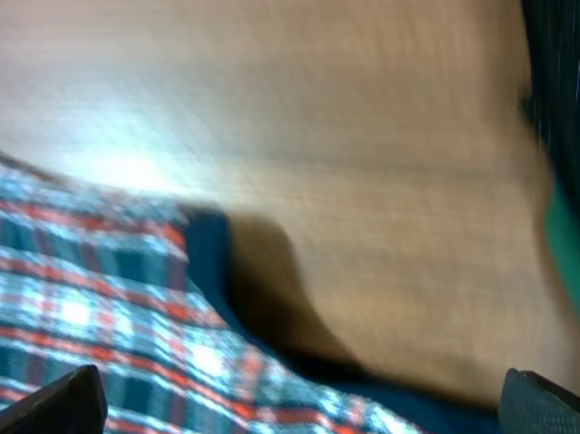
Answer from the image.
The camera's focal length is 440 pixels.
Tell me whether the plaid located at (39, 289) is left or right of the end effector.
Left, no doubt.
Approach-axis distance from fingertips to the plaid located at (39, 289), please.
The plaid located at (39, 289) is 13.0 cm ahead.
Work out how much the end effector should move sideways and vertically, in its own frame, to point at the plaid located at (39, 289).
It's 15.0 cm left and 5.7 cm down.
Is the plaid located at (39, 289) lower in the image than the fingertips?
No.
